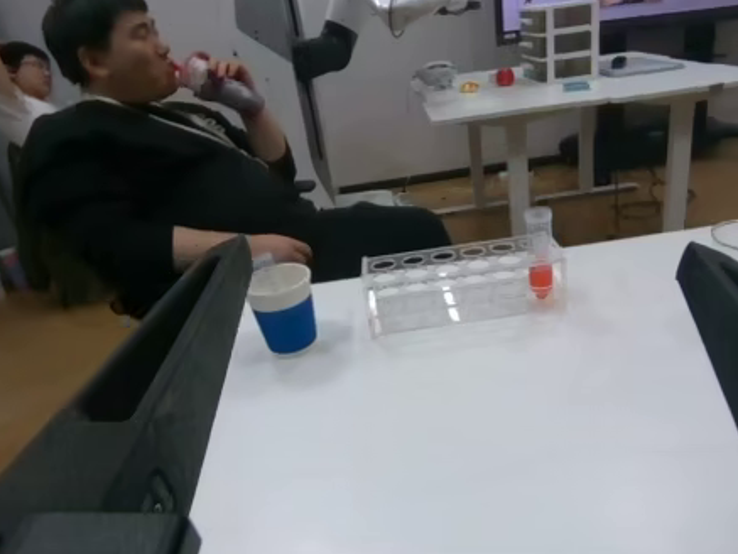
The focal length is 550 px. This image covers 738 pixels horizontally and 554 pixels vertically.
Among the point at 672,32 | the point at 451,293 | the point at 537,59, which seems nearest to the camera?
the point at 451,293

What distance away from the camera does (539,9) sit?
6.583ft

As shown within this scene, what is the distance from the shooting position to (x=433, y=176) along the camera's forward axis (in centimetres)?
371.6

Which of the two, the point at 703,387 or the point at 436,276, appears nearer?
the point at 703,387

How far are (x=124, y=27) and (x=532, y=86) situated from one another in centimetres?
146.7

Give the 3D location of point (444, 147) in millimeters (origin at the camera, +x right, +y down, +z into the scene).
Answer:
(517, -869, 3646)

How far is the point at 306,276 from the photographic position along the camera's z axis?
64.2 centimetres

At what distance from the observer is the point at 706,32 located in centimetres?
300.8

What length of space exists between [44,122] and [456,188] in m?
2.607

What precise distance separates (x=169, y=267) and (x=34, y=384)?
1.467 m

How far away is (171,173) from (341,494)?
0.890 meters

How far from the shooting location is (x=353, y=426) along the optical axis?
521mm

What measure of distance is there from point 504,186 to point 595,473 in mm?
3051

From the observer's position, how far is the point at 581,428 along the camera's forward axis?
464 millimetres

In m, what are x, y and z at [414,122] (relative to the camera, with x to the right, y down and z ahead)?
(0.306, -1.014, 3.576)

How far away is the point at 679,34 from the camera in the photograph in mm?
3083

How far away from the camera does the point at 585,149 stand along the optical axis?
2.884 metres

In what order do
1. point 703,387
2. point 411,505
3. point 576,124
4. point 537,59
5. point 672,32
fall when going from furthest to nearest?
1. point 576,124
2. point 672,32
3. point 537,59
4. point 703,387
5. point 411,505

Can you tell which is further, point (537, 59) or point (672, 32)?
point (672, 32)

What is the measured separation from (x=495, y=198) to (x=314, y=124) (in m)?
1.331

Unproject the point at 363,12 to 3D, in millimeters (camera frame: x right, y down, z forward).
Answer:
(-15, -963, 1995)

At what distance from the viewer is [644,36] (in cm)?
309.5

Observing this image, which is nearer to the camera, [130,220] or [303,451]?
[303,451]
